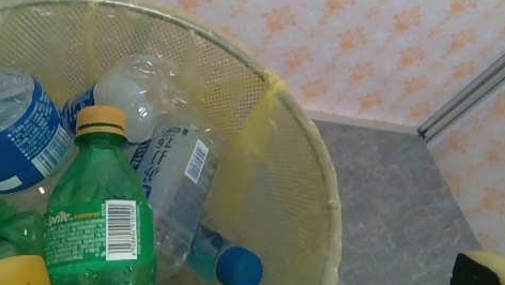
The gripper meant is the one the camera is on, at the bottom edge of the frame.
[INFO] sideways alignment to the green bottle at x=103, y=257: Left: 7 centimeters.
[INFO] forward gap from the fingertips along the tool axis to the green bottle at x=103, y=257: 9 centimeters.
